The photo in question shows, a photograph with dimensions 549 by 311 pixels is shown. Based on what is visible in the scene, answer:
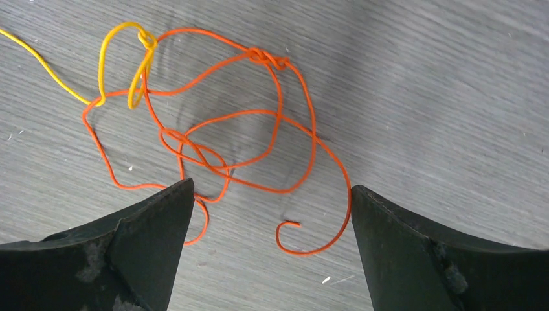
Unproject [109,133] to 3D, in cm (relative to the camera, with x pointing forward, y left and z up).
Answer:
(17.0, 10.2, 1.4)

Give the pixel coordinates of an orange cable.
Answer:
(259,123)

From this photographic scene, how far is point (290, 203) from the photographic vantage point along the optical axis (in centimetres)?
18.3

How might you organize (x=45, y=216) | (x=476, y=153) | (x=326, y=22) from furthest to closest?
1. (x=45, y=216)
2. (x=476, y=153)
3. (x=326, y=22)

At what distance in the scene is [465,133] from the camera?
0.512 ft

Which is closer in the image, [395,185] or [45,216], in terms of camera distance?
[395,185]

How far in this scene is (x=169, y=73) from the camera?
0.153 meters

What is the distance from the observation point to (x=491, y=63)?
5.52 inches

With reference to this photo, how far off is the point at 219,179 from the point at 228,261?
7.0 cm

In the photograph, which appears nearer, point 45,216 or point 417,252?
point 417,252

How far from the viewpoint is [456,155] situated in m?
0.162

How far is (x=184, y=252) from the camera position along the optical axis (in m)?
0.206

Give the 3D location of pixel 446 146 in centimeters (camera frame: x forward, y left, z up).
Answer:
(16.0, -9.8, 0.6)

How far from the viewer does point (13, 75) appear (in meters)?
0.159

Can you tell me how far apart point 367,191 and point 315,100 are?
0.188ft

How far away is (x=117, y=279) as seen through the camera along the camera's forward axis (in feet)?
0.259

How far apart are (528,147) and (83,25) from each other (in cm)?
25.2

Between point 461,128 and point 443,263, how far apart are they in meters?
0.116
